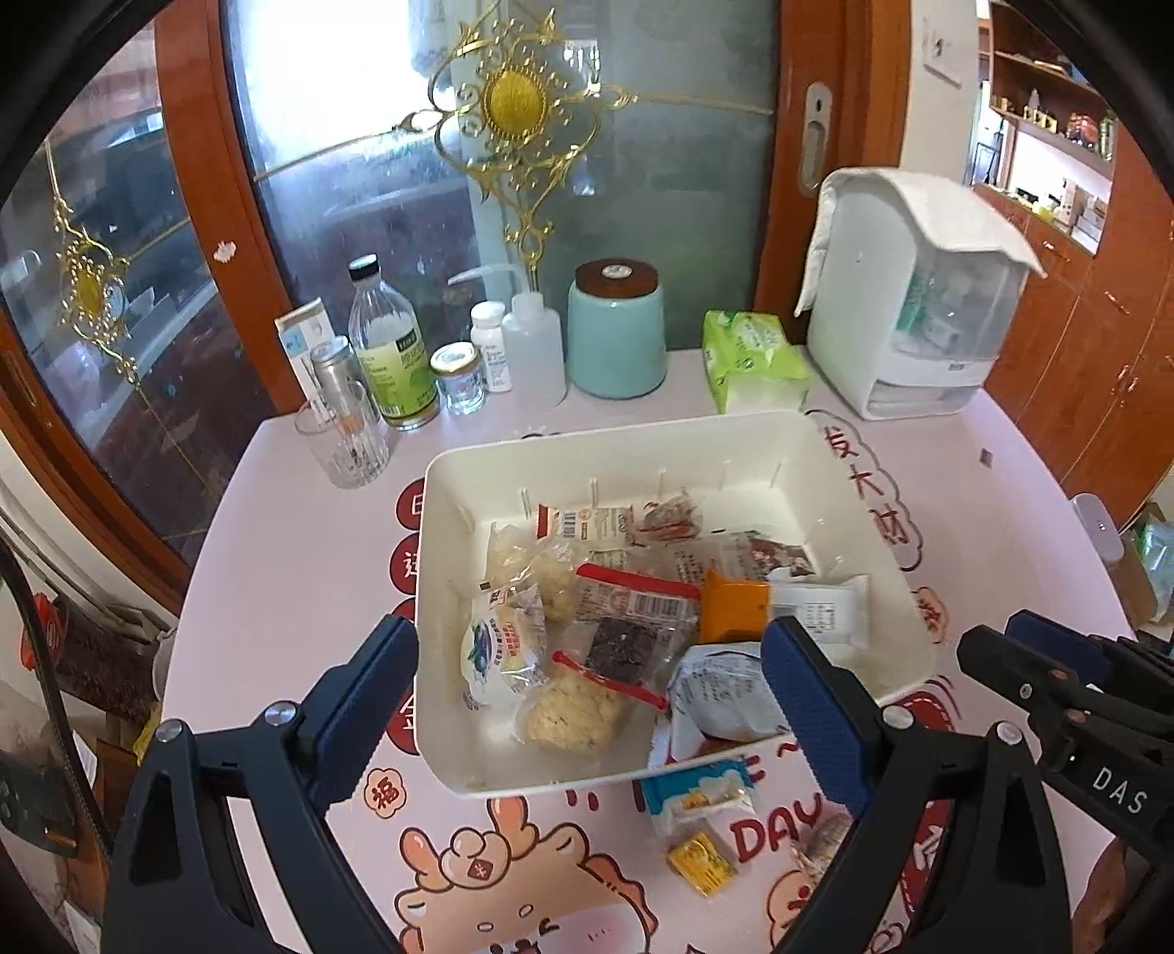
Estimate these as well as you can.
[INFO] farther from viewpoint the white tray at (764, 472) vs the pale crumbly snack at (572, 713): white tray
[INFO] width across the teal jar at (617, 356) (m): 0.102
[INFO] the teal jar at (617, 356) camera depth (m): 0.454
